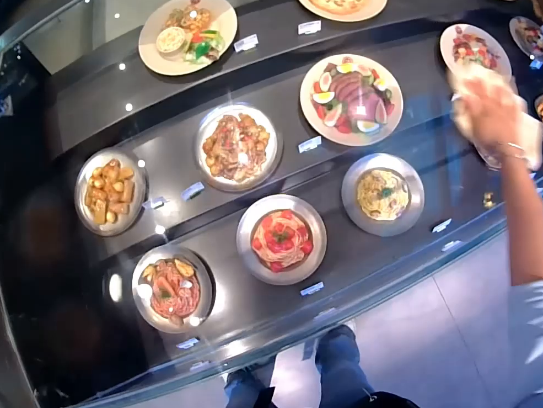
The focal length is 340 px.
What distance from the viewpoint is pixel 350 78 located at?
816 millimetres

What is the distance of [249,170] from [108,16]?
14.777ft

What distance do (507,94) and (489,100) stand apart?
0.050 metres

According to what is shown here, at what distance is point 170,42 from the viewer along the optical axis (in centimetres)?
76.1

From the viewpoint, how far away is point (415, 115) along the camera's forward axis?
6.412 feet

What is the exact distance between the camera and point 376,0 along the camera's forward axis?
0.797m

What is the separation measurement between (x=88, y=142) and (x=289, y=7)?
781 mm

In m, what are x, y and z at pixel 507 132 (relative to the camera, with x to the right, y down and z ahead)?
(0.335, -0.105, 0.393)

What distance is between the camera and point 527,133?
1.365ft

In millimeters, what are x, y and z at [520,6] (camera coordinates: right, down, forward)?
(900, -768, 857)

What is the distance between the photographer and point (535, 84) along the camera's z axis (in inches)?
35.71

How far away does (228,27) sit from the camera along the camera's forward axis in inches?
31.07

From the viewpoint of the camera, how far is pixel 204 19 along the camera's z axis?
0.772 metres

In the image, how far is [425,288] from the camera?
1.304 metres

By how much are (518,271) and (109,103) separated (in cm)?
141.1

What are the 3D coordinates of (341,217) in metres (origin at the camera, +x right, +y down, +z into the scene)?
(0.185, 0.036, 0.891)
